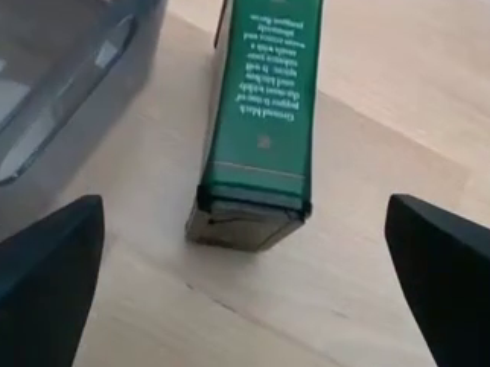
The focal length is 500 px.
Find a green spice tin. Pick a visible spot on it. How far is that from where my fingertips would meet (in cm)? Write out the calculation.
Where the fingertips would meet: at (253, 217), depth ≈ 10.9 cm
Green spice tin: at (260, 102), depth ≈ 13.8 cm
Forward = object depth - fingertip depth = 13.8 - 10.9 = 2.9 cm
Right of the fingertips ≈ 0.5 cm
Down from the fingertips ≈ -2.7 cm
Total distance = √(forward² + right² + down²) = √(2.9² + 0.5² + (-2.7)²) = 4.0 cm
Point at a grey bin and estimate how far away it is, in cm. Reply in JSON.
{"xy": [26, 55], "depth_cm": 20.4}
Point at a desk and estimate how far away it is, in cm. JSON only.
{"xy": [454, 25], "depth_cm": 23.1}
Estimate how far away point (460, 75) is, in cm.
22.1
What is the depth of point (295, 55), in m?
0.145
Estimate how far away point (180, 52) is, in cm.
21.2
